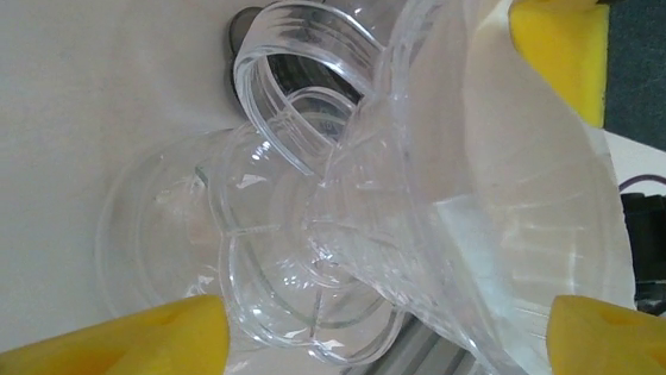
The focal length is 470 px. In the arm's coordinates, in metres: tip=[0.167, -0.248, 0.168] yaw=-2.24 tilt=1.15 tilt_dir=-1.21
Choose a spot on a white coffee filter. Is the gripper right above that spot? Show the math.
White coffee filter: at (523, 181)
Spot straight below the gripper: (388, 318)
Error right in the image ~ 0.041 m
Error up in the image ~ 0.037 m
Image right, in the arm's axes = (cos(yaw), sin(yaw)) = (cos(-2.24), sin(-2.24)) = (-0.620, -0.784)
Image up, in the arm's axes = (-sin(yaw), cos(yaw)) = (0.784, -0.620)
Move = error right * image right + error up * image up = 0.041 * (-0.620, -0.784) + 0.037 * (0.784, -0.620) = (0.004, -0.055) m
Target = tip + move = (0.167, -0.248) + (0.004, -0.055) = (0.171, -0.303) m
Distance to move = sqrt(0.004**2 + (-0.055)**2) = 0.055 m
Lined up (within 0.02 m)? 0.055 >= 0.02, so no
